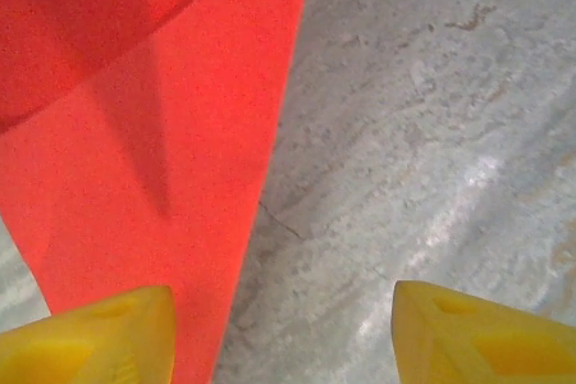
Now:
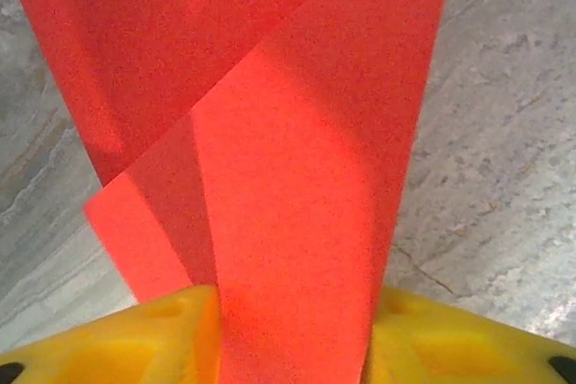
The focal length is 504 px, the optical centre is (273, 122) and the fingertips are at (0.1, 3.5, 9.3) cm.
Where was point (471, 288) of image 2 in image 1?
[313, 232]
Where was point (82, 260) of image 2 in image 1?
out of view
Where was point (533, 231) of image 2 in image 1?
[359, 185]
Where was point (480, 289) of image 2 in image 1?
[320, 233]
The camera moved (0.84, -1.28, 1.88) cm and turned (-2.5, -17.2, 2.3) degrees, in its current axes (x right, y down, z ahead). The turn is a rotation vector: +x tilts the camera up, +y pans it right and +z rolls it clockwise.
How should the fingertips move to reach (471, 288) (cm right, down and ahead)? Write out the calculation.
Match in image 1: (313, 232)
Lens distortion: small
With the camera's turn undone = (313, 232) rotated by (2.5, 17.2, -2.3) degrees = (477, 211)
Shift in y = 211 - 288 = -77 px
Pixels from centre = 211 - 122 = 89 px
Depth = (focal length * move down - pixels from centre * move ahead) / shift = (504 * (-1.28) - 89 * 1.88) / (-77) = (-645.12 - 167.32) / (-77) = -812.44 / (-77) = 10.6 cm
Right of the camera = (x - centre x) * depth / focal length = (471 - 273) * 10.6 / 504 = 4.2 cm
Down from the camera = (y - centre y) * depth / focal length = (288 - 122) * 10.6 / 504 = 3.5 cm
Offset = (right, down, depth) - fingertips = (4.2, 3.5, 10.6) - (0.1, 3.5, 9.3) = (4.1, 0.0, 1.3) cm
Would closing now pinch that exact spot? maybe
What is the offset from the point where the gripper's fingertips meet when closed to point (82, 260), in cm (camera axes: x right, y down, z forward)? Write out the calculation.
Match in image 1: out of view, so can't triangulate
Depth ≈ 11.8 cm
Right of the camera = (x - centre x) * depth / focal length = (82 - 273) * 11.8 / 504 = -4.5 cm
Down from the camera = (y - centre y) * depth / focal length = (260 - 122) * 11.8 / 504 = 3.2 cm
Offset = (right, down, depth) - fingertips = (-4.5, 3.2, 11.8) - (0.1, 3.5, 9.3) = (-4.6, -0.3, 2.5) cm
Would closing now pinch that exact spot? no
